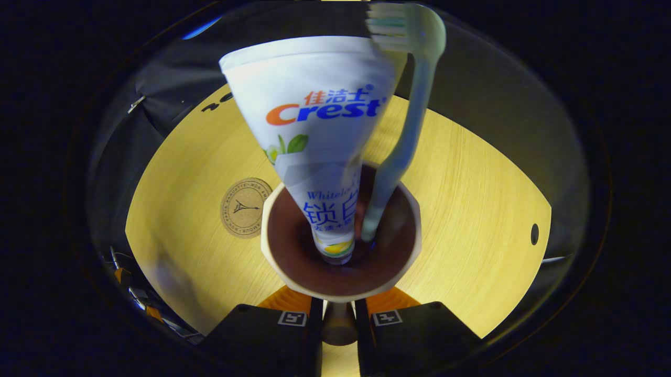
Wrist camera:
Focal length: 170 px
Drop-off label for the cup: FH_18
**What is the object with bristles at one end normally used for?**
It is normally used for cleaning teeth.

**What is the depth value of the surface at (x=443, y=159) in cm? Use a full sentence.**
The surface at (x=443, y=159) lies at roughly 22.3 centimetres from the camera.

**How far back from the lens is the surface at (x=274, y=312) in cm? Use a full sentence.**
The surface at (x=274, y=312) lies at roughly 6.1 centimetres from the camera.

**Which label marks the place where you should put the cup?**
FH_18

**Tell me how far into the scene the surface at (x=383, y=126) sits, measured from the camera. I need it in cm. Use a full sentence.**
The distance from the camera to the surface at (x=383, y=126) is 24.7 centimetres.

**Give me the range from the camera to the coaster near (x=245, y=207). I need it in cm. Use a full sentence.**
The camera depth at the coaster near (x=245, y=207) is 21.2 centimetres.

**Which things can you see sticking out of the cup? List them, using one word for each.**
toothpaste, toothbrush

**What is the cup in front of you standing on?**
On a wooden table

